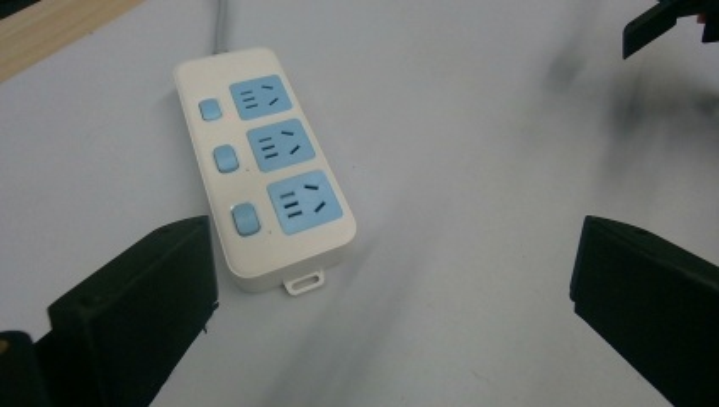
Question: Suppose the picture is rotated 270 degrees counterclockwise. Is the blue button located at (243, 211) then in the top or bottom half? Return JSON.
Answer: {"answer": "top"}

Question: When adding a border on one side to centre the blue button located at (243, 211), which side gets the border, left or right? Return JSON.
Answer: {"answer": "left"}

